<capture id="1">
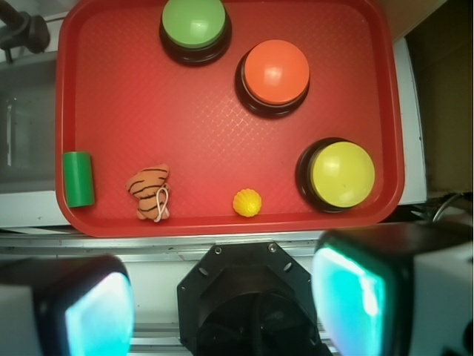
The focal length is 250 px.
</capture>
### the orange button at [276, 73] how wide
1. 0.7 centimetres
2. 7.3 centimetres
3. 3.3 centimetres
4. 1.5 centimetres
2

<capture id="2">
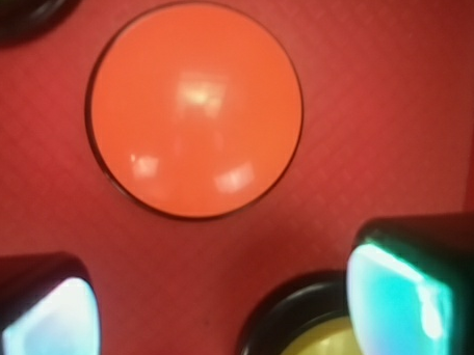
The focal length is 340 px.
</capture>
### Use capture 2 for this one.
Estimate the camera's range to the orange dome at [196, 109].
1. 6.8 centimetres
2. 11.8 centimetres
2

